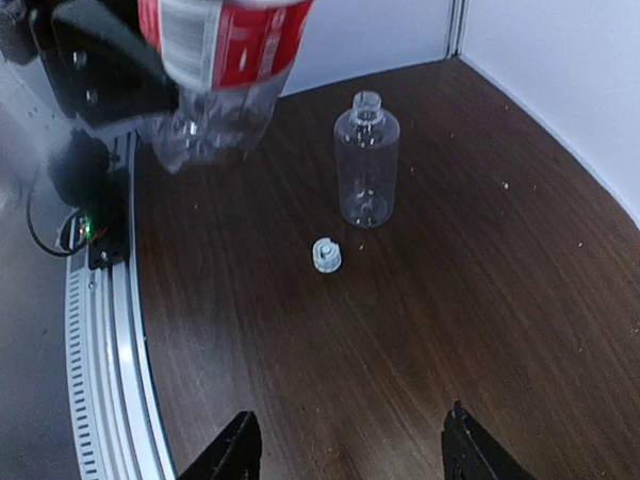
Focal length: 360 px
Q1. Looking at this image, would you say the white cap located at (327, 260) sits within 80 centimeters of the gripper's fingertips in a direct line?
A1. Yes

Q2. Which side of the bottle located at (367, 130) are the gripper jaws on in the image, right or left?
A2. left

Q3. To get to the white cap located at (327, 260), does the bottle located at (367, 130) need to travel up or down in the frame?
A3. down

